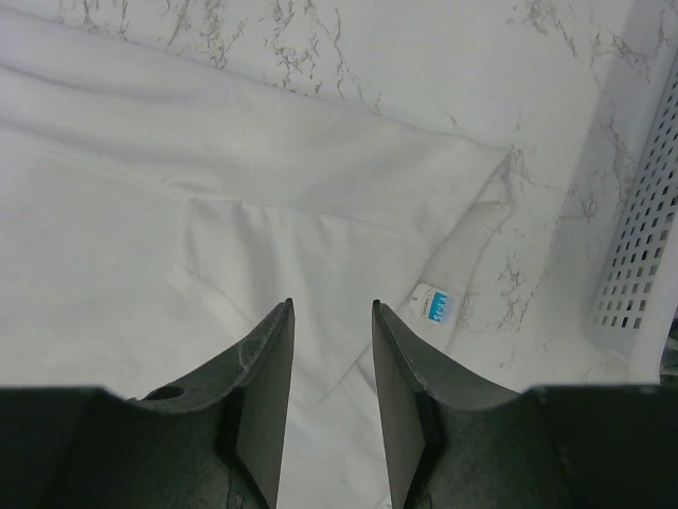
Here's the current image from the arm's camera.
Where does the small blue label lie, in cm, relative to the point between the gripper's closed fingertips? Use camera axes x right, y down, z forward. [7.6, 1.7, 15.2]
